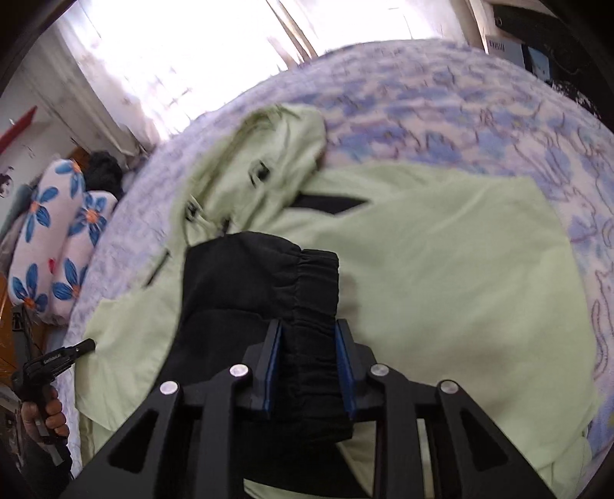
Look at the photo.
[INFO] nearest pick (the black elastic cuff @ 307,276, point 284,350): Point 284,350.
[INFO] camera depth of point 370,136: 25.1 cm.
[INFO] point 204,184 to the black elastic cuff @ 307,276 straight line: 27.7 cm.
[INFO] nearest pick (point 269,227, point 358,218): Point 358,218.
